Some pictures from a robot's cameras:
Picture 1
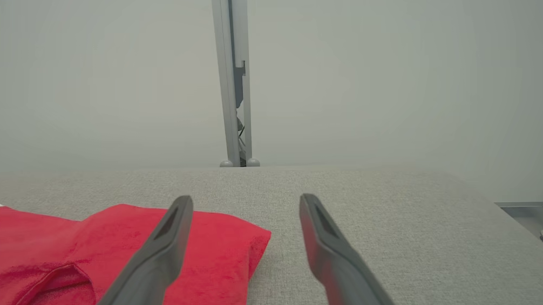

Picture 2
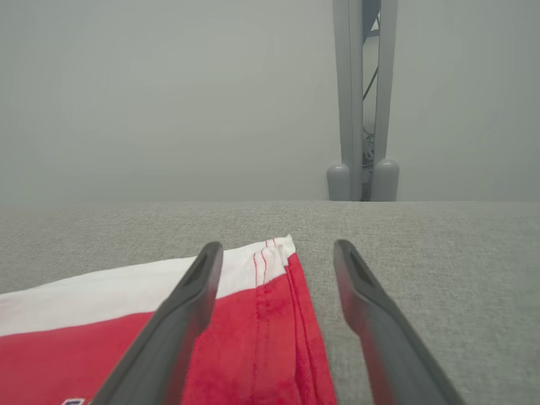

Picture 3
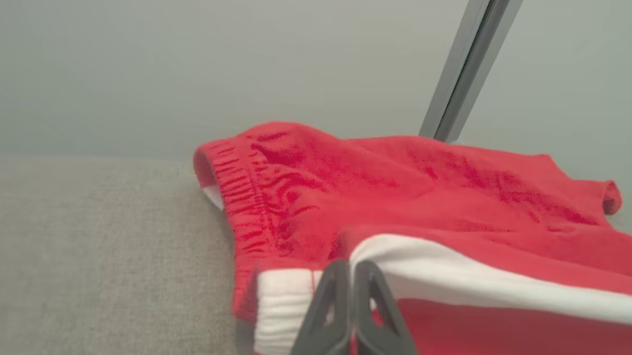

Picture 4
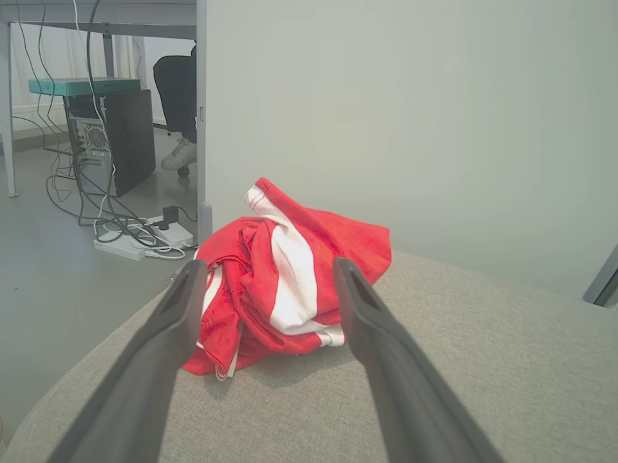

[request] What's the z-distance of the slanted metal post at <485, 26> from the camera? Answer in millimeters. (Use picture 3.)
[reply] 533 mm
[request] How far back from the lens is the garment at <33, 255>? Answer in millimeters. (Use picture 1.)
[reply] 186 mm
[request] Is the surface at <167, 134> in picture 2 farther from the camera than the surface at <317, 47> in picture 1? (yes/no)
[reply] no
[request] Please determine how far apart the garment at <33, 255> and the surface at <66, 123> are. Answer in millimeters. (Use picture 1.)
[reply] 625 mm
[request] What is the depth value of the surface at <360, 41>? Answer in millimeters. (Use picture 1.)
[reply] 650 mm
